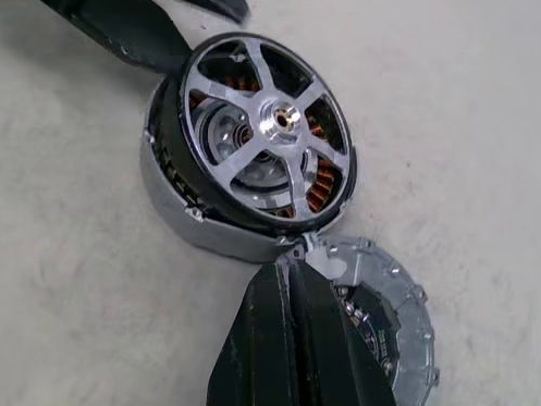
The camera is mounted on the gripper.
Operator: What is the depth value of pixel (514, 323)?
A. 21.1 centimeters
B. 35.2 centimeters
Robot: A. 21.1 centimeters
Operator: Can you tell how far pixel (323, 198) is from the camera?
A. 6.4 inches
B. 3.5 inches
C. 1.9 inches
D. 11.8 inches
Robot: A. 6.4 inches
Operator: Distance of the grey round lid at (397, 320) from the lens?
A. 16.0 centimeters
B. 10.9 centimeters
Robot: A. 16.0 centimeters
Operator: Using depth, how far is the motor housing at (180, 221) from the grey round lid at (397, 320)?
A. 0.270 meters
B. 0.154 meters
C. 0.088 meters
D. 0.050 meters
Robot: C. 0.088 meters
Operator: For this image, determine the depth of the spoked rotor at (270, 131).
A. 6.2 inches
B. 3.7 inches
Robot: A. 6.2 inches
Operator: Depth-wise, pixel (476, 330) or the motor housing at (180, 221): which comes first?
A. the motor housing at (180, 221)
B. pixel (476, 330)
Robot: A. the motor housing at (180, 221)
